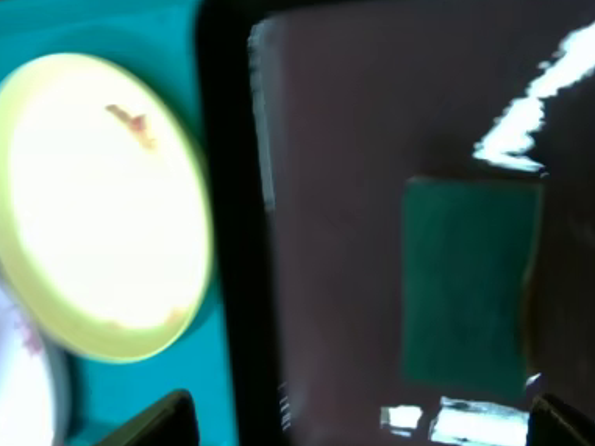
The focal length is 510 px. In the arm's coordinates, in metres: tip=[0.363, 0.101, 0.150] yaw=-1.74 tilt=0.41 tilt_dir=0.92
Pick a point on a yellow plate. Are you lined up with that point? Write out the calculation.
Yellow plate: at (91, 194)
Where the gripper would land: (470, 249)
Offset right in the picture ~ -0.242 m
Offset up in the picture ~ 0.003 m
Picture right, in the arm's axes = (cos(yaw), sin(yaw)) = (cos(-1.74), sin(-1.74)) = (-0.168, -0.986)
Picture up, in the arm's axes = (-sin(yaw), cos(yaw)) = (0.986, -0.168)
Move = offset right * picture right + offset up * picture up = -0.242 * (-0.168, -0.986) + 0.003 * (0.986, -0.168) = (0.044, 0.238) m
Goal = tip + move = (0.363, 0.101) + (0.044, 0.238) = (0.407, 0.339) m
Length of the move = sqrt(0.044**2 + 0.238**2) = 0.242 m
Lined up (within 0.02 m)? 0.242 >= 0.02, so no
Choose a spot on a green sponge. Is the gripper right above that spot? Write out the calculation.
Green sponge: at (469, 219)
Where the gripper would land: (470, 249)
Offset right in the picture ~ -0.001 m
Offset up in the picture ~ 0.013 m
Picture right, in the arm's axes = (cos(yaw), sin(yaw)) = (cos(-1.74), sin(-1.74)) = (-0.168, -0.986)
Picture up, in the arm's axes = (-sin(yaw), cos(yaw)) = (0.986, -0.168)
Move = offset right * picture right + offset up * picture up = -0.001 * (-0.168, -0.986) + 0.013 * (0.986, -0.168) = (0.013, -0.001) m
Goal = tip + move = (0.363, 0.101) + (0.013, -0.001) = (0.376, 0.100) m
Length of the move = sqrt(0.013**2 + (-0.001)**2) = 0.013 m
Lined up (within 0.02 m)? 0.013 < 0.02, so yes
